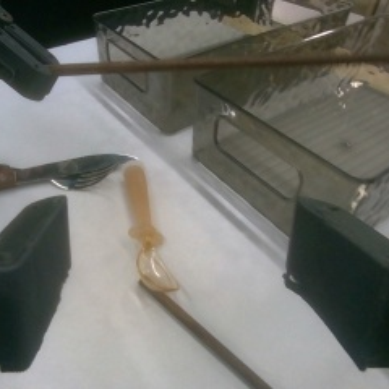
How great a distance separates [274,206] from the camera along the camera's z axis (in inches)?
10.48

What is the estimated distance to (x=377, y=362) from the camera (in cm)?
7.7

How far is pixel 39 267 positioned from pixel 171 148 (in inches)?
10.91

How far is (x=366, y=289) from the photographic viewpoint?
0.248 ft

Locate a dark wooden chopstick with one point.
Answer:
(242,63)

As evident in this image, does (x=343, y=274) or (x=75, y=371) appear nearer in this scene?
(x=343, y=274)

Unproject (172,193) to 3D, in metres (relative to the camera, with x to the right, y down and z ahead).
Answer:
(-0.019, -0.001, 0.296)

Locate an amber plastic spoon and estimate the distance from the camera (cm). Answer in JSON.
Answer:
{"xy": [144, 235], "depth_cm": 25.5}

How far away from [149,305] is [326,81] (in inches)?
12.92

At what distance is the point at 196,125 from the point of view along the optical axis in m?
0.304

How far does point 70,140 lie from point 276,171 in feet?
0.653

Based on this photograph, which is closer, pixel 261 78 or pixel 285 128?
pixel 261 78

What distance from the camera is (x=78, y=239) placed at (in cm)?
25.6

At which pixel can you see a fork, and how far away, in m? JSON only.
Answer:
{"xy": [83, 172], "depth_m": 0.301}

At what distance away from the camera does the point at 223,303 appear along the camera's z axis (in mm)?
228

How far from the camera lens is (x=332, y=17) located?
1.346 feet

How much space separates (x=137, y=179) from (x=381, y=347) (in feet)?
0.782

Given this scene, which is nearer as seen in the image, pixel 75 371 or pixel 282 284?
pixel 75 371

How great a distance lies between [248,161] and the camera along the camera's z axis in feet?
1.045

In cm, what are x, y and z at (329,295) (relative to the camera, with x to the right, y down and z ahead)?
(3.1, 2.4, 8.7)
